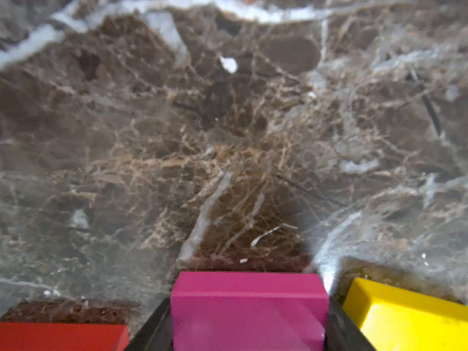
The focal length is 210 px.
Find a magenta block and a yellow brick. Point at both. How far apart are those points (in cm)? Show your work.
Magenta block: pixel (240, 316), depth ≈ 8.1 cm
Yellow brick: pixel (432, 336), depth ≈ 8.6 cm
Offset in the image plane ≈ 7.9 cm
Depth offset = 8.6 - 8.1 = 0.5 cm
Total distance = √(offset in the image plane² + depth offset²) = √(7.9² + 0.5²) = 7.9 cm
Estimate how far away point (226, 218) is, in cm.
8.9
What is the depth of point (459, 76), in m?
0.079
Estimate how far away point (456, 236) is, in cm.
9.2
